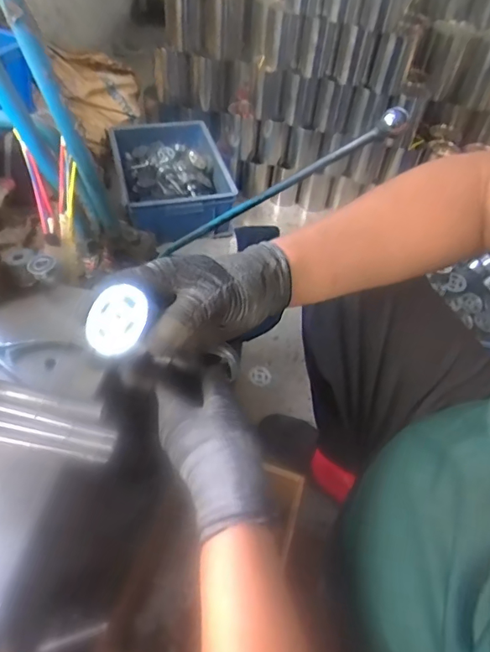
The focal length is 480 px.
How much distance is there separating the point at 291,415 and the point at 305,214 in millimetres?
675

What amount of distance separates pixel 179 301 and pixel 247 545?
0.616 ft

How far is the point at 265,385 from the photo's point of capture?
1.01m

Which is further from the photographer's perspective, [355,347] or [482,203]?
[355,347]

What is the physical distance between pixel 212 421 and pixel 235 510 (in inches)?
2.70

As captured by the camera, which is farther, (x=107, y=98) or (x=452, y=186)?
(x=107, y=98)

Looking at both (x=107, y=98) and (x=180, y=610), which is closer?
(x=180, y=610)

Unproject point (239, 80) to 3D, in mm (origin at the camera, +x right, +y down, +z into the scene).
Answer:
(-15, -695, 1342)

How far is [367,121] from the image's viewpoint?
1177mm

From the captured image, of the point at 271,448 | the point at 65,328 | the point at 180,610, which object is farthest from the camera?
the point at 271,448

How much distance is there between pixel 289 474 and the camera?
709mm

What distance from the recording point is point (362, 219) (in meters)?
0.43

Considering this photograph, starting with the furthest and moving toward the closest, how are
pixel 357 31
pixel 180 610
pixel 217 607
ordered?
pixel 357 31 → pixel 180 610 → pixel 217 607

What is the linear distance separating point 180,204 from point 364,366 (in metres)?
0.76

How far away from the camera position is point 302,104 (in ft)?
3.90

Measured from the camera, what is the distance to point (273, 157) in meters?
1.33

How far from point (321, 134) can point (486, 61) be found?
44.0cm

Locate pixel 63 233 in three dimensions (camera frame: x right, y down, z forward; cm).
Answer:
(-25.0, -12.8, 65.5)

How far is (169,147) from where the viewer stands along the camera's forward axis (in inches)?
52.43

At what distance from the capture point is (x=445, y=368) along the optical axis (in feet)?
1.90

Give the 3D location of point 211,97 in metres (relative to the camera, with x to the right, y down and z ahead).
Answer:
(-0.095, -0.657, 1.367)

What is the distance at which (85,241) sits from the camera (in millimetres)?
728

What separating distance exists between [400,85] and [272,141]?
35.1 cm
